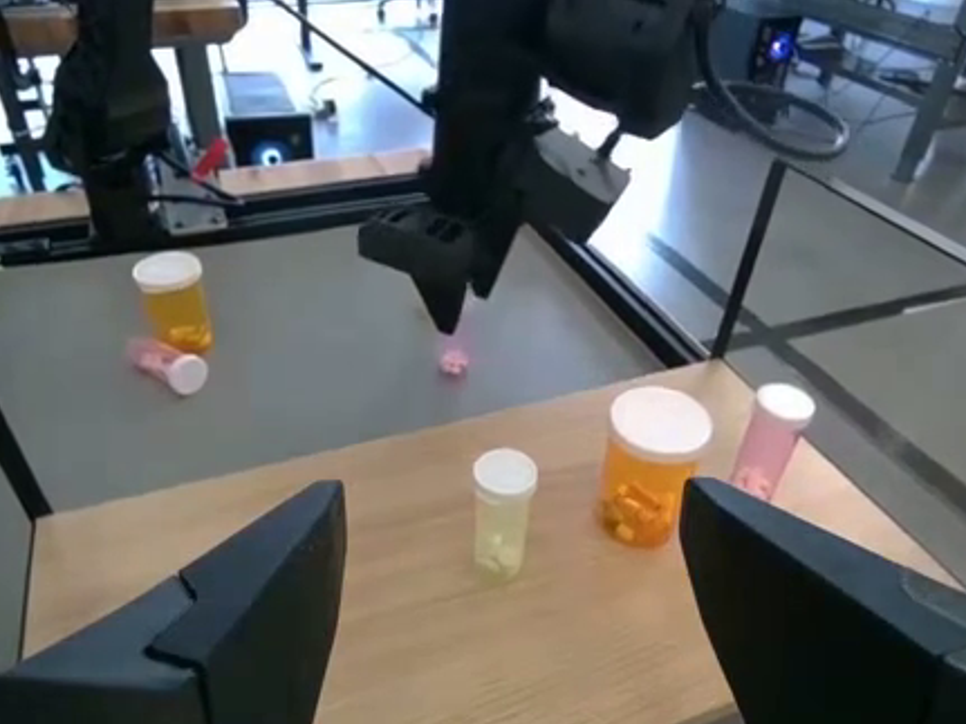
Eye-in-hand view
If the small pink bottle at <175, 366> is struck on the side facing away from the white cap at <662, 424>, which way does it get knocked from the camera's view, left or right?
Right

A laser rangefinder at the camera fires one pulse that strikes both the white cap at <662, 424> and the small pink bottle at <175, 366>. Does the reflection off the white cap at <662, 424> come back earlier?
Yes

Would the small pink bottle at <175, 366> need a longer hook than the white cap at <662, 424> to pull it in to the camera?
Yes

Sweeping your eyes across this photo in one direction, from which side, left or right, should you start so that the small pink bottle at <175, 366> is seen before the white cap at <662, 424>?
Left

